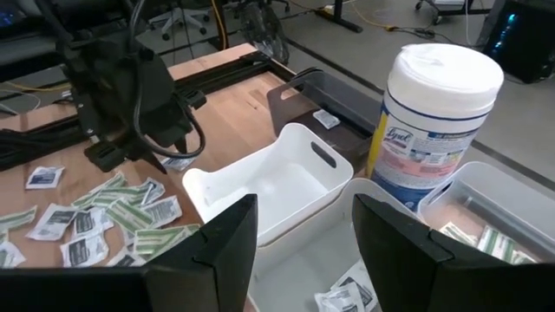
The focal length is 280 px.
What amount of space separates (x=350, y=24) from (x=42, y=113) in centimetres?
314.9

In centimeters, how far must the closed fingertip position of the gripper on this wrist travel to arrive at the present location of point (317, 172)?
33.9

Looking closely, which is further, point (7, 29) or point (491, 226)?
point (7, 29)

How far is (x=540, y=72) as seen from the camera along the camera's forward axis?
2.155 metres

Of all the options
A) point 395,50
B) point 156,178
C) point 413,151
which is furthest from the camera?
point 395,50

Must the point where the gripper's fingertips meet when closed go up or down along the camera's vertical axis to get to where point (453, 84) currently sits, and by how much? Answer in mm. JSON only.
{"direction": "up", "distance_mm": 86}

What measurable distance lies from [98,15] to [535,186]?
6.598ft

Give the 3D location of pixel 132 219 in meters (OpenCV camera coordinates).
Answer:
(-0.221, 0.093, 0.407)

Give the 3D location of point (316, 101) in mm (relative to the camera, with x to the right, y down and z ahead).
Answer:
(70, -114, 591)

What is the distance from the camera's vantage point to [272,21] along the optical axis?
2.363 meters

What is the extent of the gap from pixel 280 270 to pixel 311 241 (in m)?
0.057

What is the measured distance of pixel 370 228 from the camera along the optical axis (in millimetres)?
88

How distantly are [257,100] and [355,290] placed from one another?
1.437ft

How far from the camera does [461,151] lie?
314mm

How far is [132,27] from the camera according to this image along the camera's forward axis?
0.271 meters

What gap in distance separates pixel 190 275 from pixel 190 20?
383.4 centimetres

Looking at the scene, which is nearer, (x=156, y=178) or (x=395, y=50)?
(x=156, y=178)

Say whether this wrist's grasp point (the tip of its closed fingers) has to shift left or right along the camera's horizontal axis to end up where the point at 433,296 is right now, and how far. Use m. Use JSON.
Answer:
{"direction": "right", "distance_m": 0.021}

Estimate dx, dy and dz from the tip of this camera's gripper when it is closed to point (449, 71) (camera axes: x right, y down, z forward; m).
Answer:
(0.155, -0.103, 0.169)

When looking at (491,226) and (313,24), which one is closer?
(491,226)

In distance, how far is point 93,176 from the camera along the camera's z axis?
47.4cm

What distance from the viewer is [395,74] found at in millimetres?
302

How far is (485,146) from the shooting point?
1.755 m

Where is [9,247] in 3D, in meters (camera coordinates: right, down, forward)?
(-0.377, 0.126, 0.382)

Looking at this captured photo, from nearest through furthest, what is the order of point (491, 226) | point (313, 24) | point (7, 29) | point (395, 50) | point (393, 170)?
point (393, 170)
point (491, 226)
point (7, 29)
point (395, 50)
point (313, 24)

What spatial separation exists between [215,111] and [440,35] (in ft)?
10.242

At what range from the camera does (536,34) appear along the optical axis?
82.17 inches
